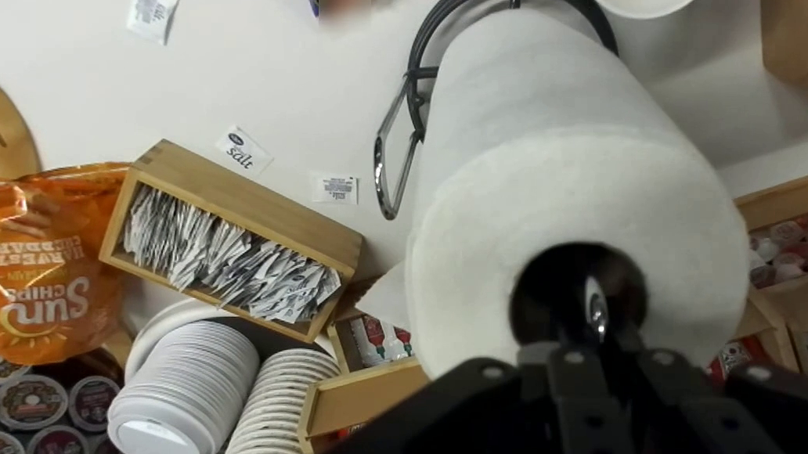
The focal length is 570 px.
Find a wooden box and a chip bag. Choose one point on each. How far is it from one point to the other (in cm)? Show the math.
Wooden box: at (170, 168), depth ~ 42.9 cm
Chip bag: at (48, 317), depth ~ 44.0 cm
Difference in the image plane ~ 15.0 cm
Depth difference = 44.0 - 42.9 = 1.1 cm
Straight-line distance = sqrt(difference in the image plane**2 + depth difference**2) = sqrt(15.0**2 + 1.1**2) = 15.0 cm
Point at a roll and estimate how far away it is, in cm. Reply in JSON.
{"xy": [559, 164], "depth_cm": 15.2}
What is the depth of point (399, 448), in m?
0.096
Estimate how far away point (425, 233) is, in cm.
16.1
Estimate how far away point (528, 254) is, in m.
0.163
